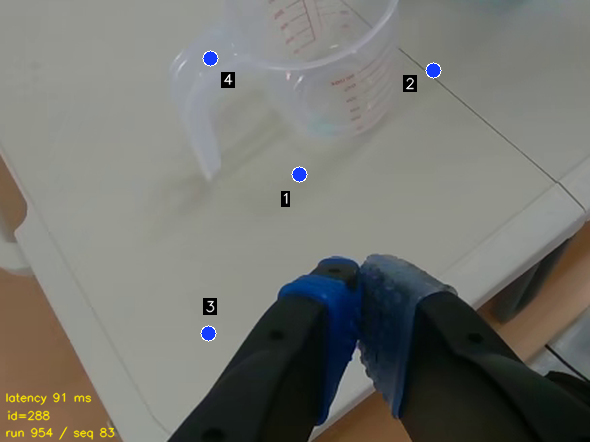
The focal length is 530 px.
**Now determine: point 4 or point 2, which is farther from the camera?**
Point 2 is further away.

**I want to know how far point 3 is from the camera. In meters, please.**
0.292 m.

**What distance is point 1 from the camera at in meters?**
The camera is 0.324 m from point 1.

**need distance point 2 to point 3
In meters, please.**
It comes to 0.210 m.

